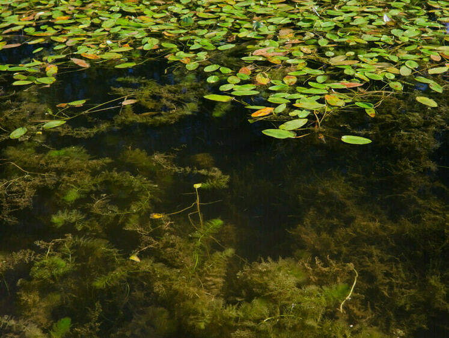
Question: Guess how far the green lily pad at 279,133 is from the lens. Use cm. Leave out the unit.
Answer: 140.7

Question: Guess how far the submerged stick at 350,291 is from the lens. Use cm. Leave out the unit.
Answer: 109.0

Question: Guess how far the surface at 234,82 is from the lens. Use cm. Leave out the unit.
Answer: 164.7

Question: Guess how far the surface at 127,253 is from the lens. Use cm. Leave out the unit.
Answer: 118.9

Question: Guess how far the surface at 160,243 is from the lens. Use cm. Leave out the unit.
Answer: 120.4

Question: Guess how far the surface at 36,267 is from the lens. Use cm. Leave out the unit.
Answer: 116.8

